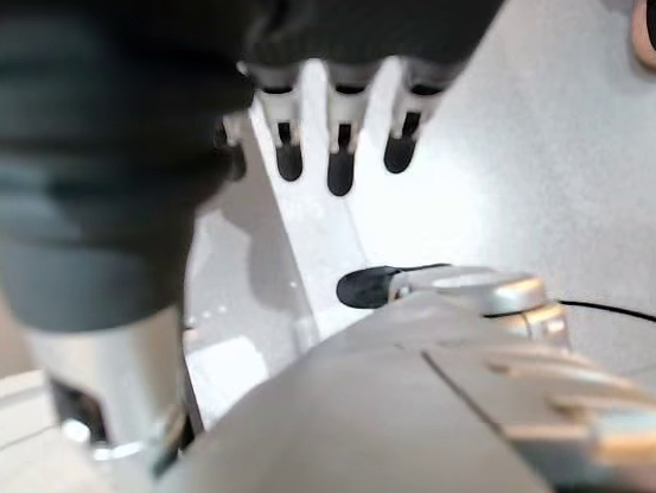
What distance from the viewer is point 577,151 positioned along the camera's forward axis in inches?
24.68

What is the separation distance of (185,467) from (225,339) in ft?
2.293

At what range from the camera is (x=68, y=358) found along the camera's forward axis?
2.43 inches

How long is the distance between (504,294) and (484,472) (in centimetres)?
25.2

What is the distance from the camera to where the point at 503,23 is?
0.664 meters

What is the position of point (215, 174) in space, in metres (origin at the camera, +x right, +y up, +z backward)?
(-0.019, 0.012, -0.061)

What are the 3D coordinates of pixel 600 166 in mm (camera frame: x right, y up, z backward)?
(408, 118, -619)

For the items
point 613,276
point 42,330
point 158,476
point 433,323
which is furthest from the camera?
point 613,276

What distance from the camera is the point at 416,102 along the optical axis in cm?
13.6

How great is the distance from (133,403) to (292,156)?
138 millimetres

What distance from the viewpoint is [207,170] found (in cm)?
5.9

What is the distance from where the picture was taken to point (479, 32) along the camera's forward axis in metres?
0.089

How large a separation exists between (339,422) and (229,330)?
69.3 cm

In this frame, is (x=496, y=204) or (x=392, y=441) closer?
(x=392, y=441)

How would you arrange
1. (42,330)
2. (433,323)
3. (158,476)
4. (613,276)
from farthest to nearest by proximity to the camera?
(613,276)
(433,323)
(158,476)
(42,330)

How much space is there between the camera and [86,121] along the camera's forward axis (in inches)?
1.77

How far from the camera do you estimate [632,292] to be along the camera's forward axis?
599mm

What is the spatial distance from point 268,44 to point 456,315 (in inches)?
7.11

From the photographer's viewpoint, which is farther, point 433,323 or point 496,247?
point 496,247

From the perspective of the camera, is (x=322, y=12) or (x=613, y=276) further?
(x=613, y=276)

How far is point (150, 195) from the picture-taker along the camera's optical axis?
0.175ft

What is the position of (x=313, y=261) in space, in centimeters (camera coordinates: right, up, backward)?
(-2.8, -2.9, -70.4)

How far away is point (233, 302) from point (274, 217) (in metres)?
0.193
